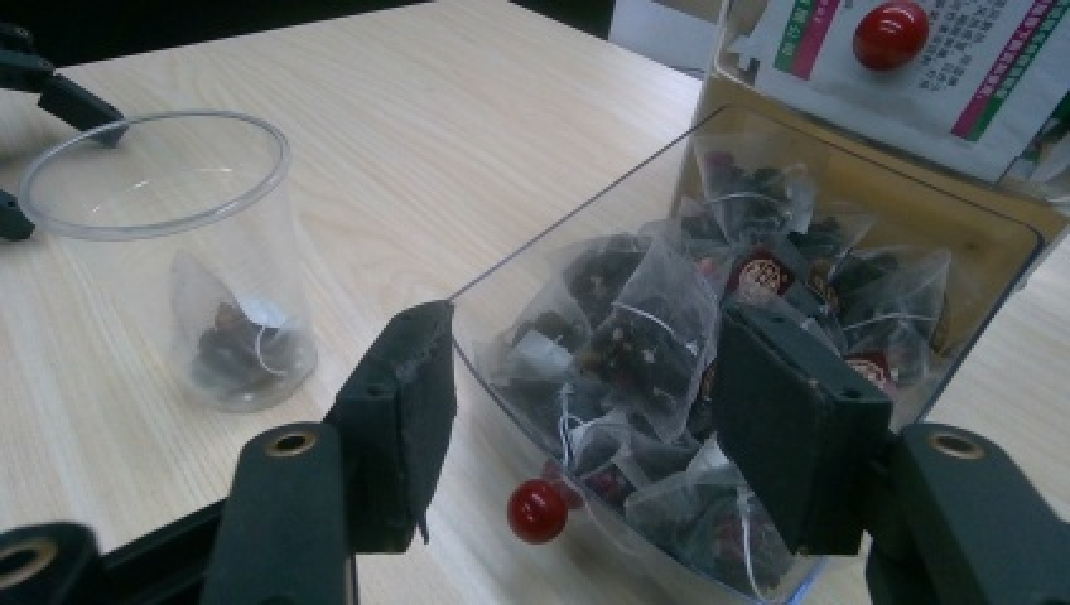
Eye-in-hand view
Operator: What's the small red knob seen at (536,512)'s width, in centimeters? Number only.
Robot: 1.7
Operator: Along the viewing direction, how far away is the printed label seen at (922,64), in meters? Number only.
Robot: 0.149
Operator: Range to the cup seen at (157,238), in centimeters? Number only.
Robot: 14.2
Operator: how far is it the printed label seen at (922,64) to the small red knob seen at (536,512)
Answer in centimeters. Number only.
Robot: 16.3
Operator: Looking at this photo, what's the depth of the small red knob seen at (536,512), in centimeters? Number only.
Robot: 15.4
